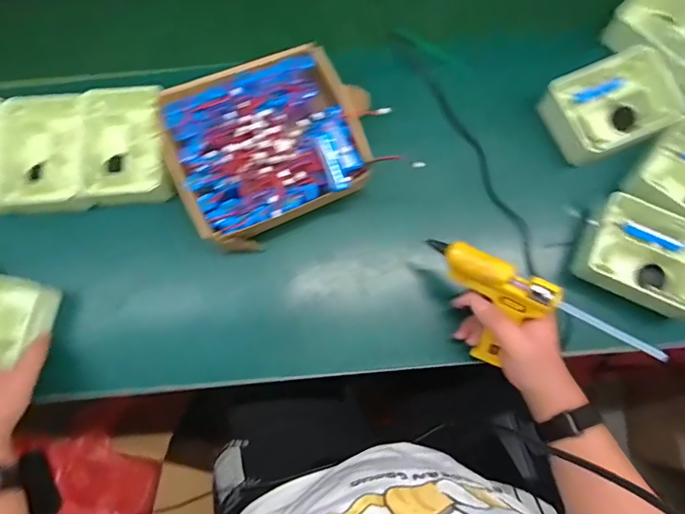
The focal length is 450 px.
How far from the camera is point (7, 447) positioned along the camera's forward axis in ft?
1.48

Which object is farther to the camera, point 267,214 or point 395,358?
point 395,358

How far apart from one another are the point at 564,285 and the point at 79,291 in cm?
64.4

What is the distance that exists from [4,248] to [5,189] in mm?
84

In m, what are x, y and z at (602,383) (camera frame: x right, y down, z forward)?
(0.614, 0.300, 1.076)

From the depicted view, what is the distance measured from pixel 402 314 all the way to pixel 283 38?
51.6 centimetres

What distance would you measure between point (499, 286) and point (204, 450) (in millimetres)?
760

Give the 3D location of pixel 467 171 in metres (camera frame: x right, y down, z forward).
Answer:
(0.162, -0.111, 0.589)

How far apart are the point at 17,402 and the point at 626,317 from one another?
732mm

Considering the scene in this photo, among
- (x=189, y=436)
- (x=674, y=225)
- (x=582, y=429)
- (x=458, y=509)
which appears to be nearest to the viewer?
(x=458, y=509)

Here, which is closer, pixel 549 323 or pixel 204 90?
pixel 549 323

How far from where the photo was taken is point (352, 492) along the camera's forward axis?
44.2 cm

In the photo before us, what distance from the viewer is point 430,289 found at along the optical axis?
0.61 metres

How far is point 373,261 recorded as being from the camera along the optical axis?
0.61 m

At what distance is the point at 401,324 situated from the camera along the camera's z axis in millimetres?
610

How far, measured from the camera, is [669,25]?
0.62 m

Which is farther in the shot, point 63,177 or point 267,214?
point 63,177

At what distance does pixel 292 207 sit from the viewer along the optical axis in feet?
1.72

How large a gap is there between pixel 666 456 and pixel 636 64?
89.0cm

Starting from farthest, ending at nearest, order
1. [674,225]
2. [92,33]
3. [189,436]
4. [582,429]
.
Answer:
[189,436], [92,33], [674,225], [582,429]

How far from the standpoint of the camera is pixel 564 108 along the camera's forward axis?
0.59 m

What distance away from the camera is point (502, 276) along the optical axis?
18.59 inches

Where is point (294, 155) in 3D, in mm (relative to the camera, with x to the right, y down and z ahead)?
(-56, -118, 521)
